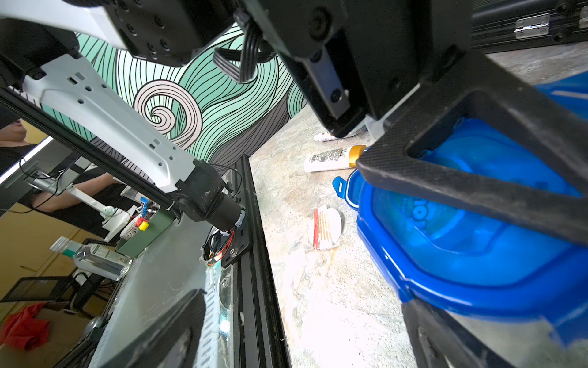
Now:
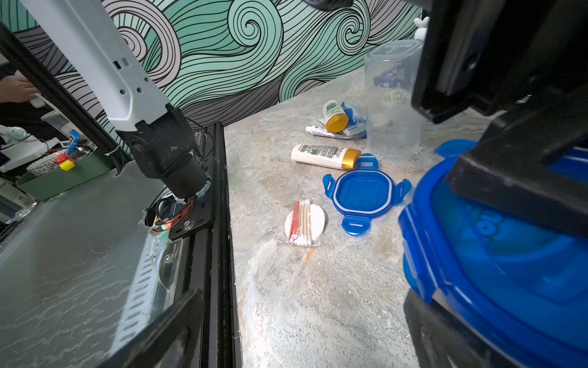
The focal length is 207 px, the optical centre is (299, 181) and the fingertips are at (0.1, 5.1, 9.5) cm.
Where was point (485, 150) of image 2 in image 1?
[369, 153]
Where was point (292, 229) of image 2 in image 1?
[314, 236]
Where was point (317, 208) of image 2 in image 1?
[333, 211]
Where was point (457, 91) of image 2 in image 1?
[343, 113]
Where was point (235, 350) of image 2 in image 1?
[286, 351]
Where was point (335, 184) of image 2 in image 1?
[346, 184]
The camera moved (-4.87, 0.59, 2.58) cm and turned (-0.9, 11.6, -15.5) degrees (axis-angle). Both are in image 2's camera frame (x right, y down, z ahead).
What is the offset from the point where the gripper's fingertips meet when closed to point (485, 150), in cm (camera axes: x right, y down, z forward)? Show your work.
Same point in image 1: (369, 153)
Lens distortion: small
Without the rotation = (369, 153) rotated by (0.9, -11.6, 15.5) degrees = (330, 164)
Shift in x = 330 − 485 = -155 px
Pixels from centre = 330 − 299 = 31 px
Depth = (focal length × move right − pixels from centre × move ahead) / shift = (207 × (-4.87) − 31 × 2.58) / (-155) = (-1008.09 − 79.98) / (-155) = -1088.07 / (-155) = 7.0 cm
Right of the camera = (x − centre x) × depth / focal length = (485 − 299) × 7.0 / 207 = 6.3 cm
Down from the camera = (y − centre y) × depth / focal length = (150 − 181) × 7.0 / 207 = -1.0 cm
Offset = (right, down, depth) − fingertips = (6.3, -1.0, 7.0) − (0.1, 5.1, 9.5) = (6.2, -6.1, -2.5) cm
Is that point where the fingertips would close? no
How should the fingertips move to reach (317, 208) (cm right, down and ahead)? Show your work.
Same point in image 1: (333, 211)
Lens distortion: small
Without the rotation = (333, 211) rotated by (0.9, -11.6, 15.5) degrees = (283, 210)
Shift in x = 283 − 317 = -34 px
Pixels from centre = 283 − 299 = -16 px
Depth = (focal length × move right − pixels from centre × move ahead) / shift = (207 × (-4.87) − (-16) × 2.58) / (-34) = (-1008.09 − (-41.28)) / (-34) = -966.81 / (-34) = 28.4 cm
Right of the camera ≈ 2.5 cm
Down from the camera ≈ 3.4 cm
Offset = (right, down, depth) − fingertips = (2.5, 3.4, 28.4) − (0.1, 5.1, 9.5) = (2.4, -1.7, 18.9) cm
Is that point where the fingertips would close? no
